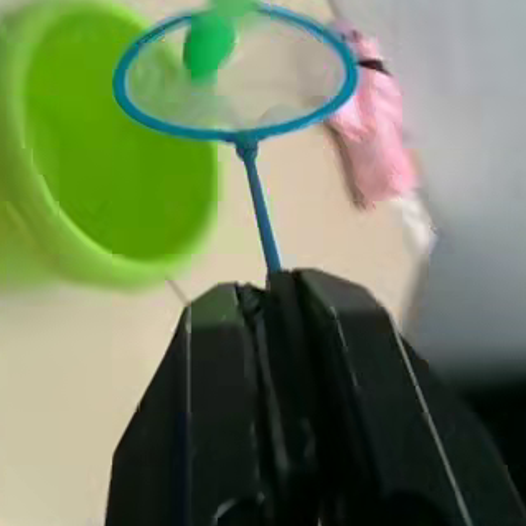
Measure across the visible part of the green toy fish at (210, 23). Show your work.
Actual size: about 1.6 cm
Opposite edges: (194, 15), (237, 37)
Apparent size = sqrt((237 - 194)^2 + (37 - 15)^2) = 48 px
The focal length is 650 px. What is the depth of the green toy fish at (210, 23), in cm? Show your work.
Depth = focal length * actual size / apparent size = 650 * 1.6 / 48 = 21.7 cm
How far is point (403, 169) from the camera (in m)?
0.67
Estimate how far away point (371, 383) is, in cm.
6.4
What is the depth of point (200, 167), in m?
0.27
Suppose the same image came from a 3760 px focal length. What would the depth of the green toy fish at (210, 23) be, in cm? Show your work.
Depth = focal length * actual size / apparent size = 3760 * 1.6 / 48 = 125.3 cm
